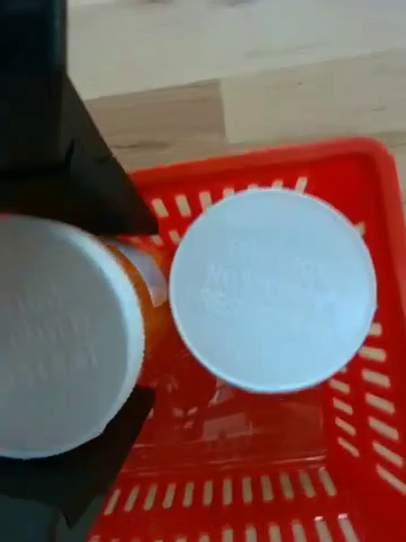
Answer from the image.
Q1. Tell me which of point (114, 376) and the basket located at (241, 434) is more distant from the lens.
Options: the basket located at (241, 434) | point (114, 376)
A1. the basket located at (241, 434)

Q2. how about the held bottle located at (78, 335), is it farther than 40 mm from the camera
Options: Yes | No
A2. Yes

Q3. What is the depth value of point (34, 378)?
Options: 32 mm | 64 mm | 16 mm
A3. 64 mm

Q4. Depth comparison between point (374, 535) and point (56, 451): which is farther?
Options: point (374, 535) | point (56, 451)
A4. point (374, 535)

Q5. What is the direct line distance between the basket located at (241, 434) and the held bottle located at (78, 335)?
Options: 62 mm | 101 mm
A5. 101 mm

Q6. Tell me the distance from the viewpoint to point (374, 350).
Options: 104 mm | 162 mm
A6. 104 mm

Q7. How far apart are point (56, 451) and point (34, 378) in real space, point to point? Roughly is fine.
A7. 15 mm

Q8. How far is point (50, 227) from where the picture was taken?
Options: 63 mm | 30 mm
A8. 63 mm

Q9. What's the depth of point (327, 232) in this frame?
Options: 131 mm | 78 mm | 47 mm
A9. 78 mm

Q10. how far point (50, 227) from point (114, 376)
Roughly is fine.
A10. 28 mm

